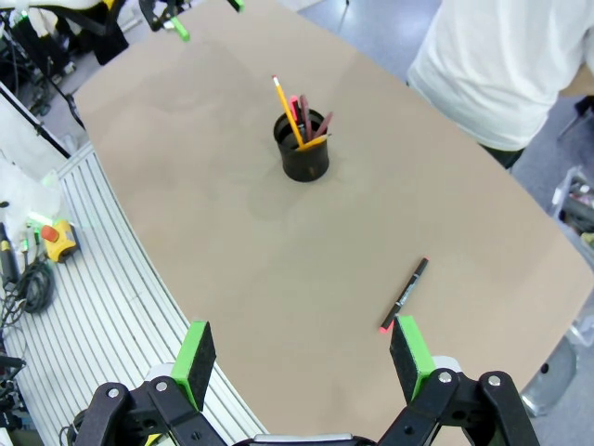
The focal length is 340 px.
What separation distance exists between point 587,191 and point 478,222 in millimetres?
1319

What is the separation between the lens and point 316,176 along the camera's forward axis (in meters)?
0.563

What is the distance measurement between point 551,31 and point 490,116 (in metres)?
0.250

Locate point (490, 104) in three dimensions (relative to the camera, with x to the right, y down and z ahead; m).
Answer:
(0.400, -0.262, 0.586)

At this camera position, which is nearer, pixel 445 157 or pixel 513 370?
pixel 513 370

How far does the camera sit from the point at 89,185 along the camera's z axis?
0.800m

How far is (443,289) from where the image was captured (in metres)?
0.487

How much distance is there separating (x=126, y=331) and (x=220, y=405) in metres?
0.264

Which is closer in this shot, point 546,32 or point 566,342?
point 546,32

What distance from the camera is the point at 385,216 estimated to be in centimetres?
53.7

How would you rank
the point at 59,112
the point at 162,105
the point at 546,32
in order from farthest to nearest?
the point at 59,112, the point at 162,105, the point at 546,32

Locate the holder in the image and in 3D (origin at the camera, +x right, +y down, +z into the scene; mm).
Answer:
[305, 150], at (13, -119, 489)

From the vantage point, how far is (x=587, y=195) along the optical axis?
118.7cm

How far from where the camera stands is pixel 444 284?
48.8 centimetres

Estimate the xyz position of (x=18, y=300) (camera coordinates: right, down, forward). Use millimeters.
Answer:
(-747, 186, 667)

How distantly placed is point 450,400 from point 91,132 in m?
0.866

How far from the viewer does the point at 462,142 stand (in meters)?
0.568

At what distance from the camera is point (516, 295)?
1.525ft
